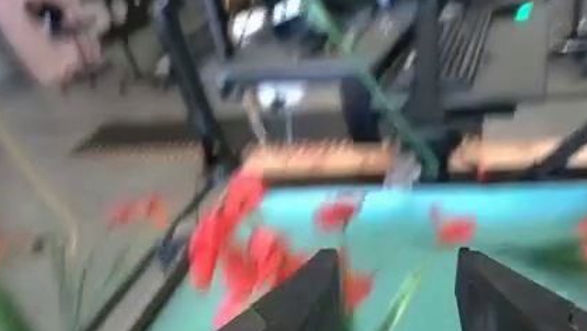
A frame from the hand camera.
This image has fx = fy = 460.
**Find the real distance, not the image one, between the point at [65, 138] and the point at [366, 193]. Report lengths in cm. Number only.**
364

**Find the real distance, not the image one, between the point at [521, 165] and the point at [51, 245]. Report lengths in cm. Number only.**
252

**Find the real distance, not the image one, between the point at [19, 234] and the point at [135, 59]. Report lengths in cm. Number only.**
229

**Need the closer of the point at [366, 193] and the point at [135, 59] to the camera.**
point at [366, 193]

